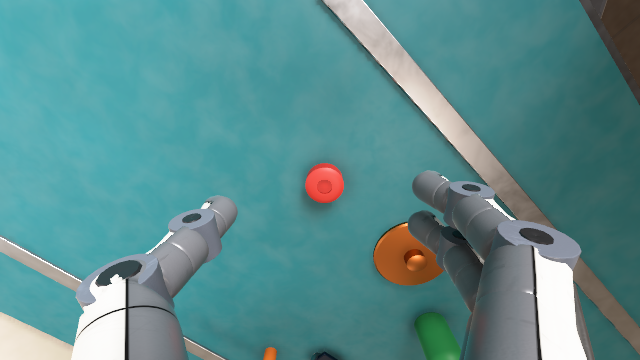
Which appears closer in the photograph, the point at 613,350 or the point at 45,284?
the point at 45,284

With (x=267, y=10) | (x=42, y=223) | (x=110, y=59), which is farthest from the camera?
(x=42, y=223)

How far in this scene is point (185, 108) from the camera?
34.9 centimetres

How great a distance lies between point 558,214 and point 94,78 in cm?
76.0

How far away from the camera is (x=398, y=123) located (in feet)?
1.156

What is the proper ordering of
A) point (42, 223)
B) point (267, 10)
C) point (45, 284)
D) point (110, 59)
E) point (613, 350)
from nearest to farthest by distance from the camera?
point (267, 10) → point (110, 59) → point (42, 223) → point (45, 284) → point (613, 350)

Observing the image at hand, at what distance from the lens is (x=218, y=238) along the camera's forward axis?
0.108 m

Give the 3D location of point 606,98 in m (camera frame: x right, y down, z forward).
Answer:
(0.406, -0.116, 0.335)

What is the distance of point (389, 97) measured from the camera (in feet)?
1.112

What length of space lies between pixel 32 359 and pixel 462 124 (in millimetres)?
2881

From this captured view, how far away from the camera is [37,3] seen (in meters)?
0.304

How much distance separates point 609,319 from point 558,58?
0.554 meters

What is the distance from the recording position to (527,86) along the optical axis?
0.331 m

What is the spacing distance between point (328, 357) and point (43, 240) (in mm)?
612

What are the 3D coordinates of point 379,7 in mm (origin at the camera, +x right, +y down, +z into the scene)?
(75, -219, 300)

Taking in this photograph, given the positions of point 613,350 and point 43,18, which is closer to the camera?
point 43,18

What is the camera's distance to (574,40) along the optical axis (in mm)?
309

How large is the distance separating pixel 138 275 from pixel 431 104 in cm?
36.7

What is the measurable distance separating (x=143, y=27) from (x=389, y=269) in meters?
0.534

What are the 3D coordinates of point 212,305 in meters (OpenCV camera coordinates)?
(-0.226, 0.264, 0.497)

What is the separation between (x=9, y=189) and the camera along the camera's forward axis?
15.89 inches

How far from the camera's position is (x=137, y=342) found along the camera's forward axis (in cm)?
5.2

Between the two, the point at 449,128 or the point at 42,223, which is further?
the point at 42,223
